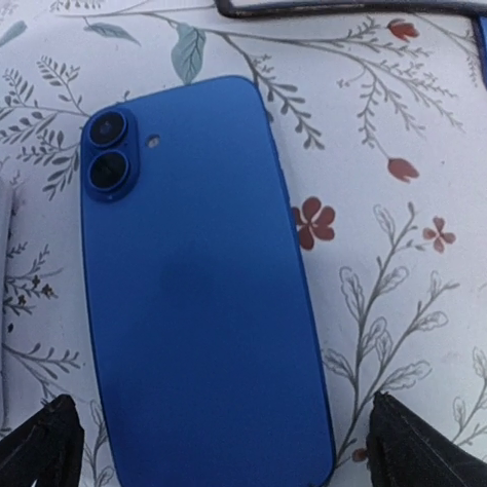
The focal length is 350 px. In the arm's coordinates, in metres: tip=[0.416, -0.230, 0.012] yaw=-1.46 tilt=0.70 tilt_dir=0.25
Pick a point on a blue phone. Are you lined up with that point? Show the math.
Blue phone: at (208, 353)
Spot straight below the gripper: (227, 414)
Offset right in the picture ~ -0.005 m
Offset up in the picture ~ 0.020 m
Picture right, in the arm's axes = (cos(yaw), sin(yaw)) = (cos(-1.46), sin(-1.46)) = (0.111, -0.994)
Picture up, in the arm's axes = (-sin(yaw), cos(yaw)) = (0.994, 0.111)
Move = offset right * picture right + offset up * picture up = -0.005 * (0.111, -0.994) + 0.020 * (0.994, 0.111) = (0.019, 0.007) m
Target = tip + move = (0.416, -0.230) + (0.019, 0.007) = (0.435, -0.223) m
Length of the move = sqrt(0.019**2 + 0.007**2) = 0.02025 m
Lined up (within 0.02 m)? 0.02025 >= 0.02, so no
